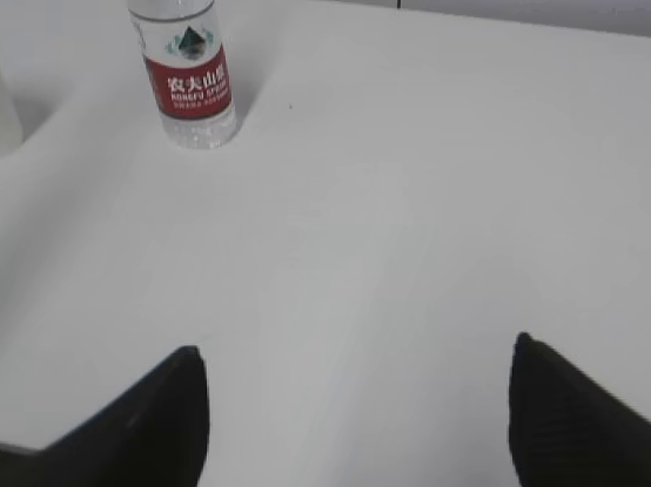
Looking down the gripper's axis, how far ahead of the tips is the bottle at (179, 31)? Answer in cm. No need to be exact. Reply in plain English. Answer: The fingertips would draw level with the bottle at (179, 31) after a forward move of 35 centimeters.
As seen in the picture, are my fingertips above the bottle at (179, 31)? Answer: No.
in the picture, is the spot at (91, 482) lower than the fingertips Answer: Yes.
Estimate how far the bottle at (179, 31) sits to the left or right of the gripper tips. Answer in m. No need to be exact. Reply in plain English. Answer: Lining my fingers up with the bottle at (179, 31) takes a sideways move of 0.12 meters to the left.
